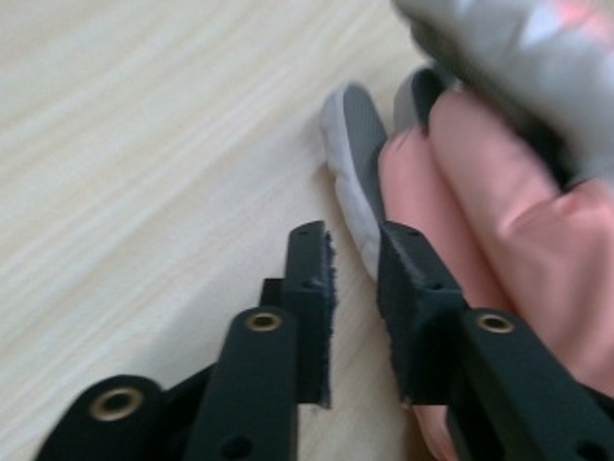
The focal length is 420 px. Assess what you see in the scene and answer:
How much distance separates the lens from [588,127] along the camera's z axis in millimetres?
109

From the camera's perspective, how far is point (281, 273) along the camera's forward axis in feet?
0.533

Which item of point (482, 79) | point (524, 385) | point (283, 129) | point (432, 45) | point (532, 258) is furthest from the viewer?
point (283, 129)

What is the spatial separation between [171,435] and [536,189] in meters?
0.112

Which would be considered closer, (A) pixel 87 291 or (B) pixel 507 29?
(B) pixel 507 29

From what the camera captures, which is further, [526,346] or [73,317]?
[73,317]

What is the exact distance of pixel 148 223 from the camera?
16.7 cm

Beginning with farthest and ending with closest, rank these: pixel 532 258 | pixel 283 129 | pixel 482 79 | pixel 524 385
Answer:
pixel 283 129, pixel 482 79, pixel 532 258, pixel 524 385

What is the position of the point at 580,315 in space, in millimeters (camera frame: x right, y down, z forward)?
(64, 20, 95)

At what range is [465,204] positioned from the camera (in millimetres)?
141

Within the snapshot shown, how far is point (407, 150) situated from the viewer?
0.549 feet

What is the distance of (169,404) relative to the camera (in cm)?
6.1

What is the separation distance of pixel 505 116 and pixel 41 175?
181mm

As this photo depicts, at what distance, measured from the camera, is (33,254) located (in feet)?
0.515

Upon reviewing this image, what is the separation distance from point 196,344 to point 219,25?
171 mm

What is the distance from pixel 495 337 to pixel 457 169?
0.090m

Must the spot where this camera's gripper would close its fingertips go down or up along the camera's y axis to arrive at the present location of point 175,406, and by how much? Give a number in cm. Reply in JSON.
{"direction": "down", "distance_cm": 1.9}

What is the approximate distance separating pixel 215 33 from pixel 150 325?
0.158 meters

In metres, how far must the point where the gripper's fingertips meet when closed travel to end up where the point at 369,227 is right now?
0.046

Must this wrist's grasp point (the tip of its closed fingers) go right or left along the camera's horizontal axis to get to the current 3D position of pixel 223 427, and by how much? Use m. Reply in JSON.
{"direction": "left", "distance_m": 0.022}

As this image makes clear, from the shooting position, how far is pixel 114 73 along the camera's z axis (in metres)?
0.203

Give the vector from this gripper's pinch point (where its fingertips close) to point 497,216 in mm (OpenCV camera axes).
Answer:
(47, -12, 13)

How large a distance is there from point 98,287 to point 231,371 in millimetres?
114

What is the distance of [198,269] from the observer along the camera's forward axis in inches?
6.29

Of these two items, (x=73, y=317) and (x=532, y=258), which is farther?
(x=73, y=317)

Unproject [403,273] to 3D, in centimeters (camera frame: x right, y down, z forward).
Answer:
(2.0, 0.9, 8.6)

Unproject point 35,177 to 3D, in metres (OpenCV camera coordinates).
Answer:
(-0.111, -0.022, 0.172)
